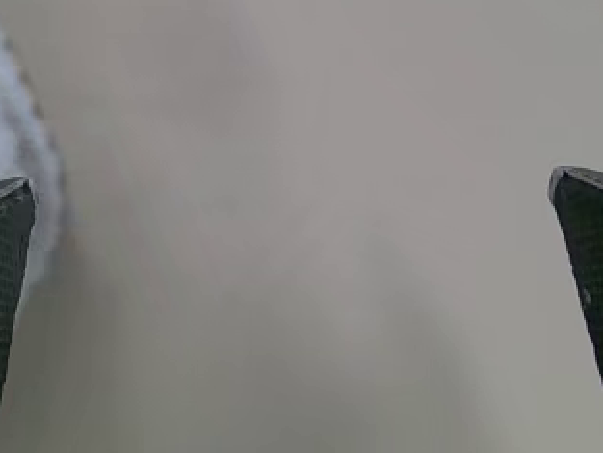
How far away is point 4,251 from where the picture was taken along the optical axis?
0.292ft

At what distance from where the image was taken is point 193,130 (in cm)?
17.5

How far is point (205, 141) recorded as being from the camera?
0.176 meters

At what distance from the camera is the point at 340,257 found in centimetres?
18.9

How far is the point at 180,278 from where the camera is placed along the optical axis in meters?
0.156

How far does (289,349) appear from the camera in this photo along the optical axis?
0.169 metres

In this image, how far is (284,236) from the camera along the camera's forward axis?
0.182 m

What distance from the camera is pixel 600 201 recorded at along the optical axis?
95 mm

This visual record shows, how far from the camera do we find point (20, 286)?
0.310ft
